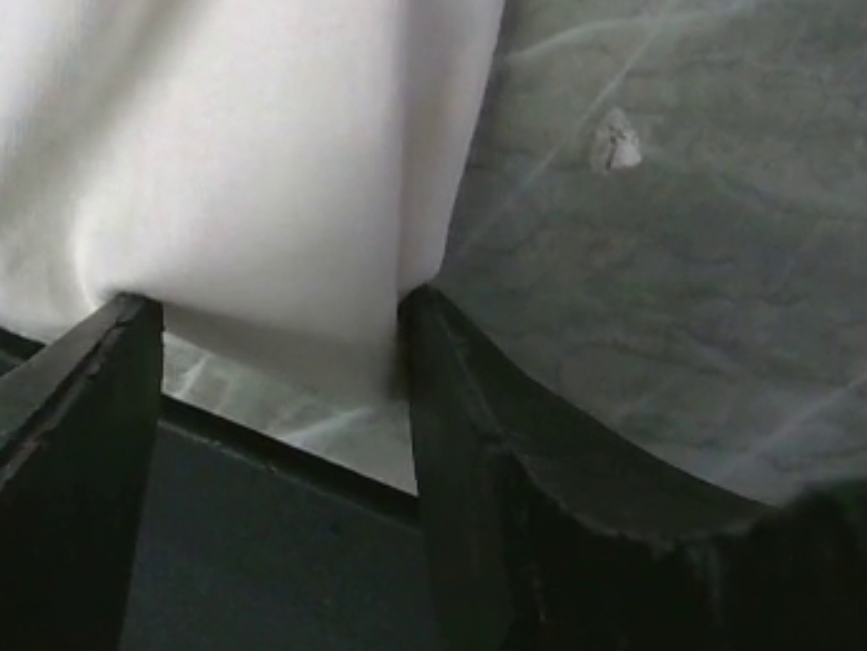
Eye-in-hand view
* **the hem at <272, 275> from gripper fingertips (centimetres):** 1
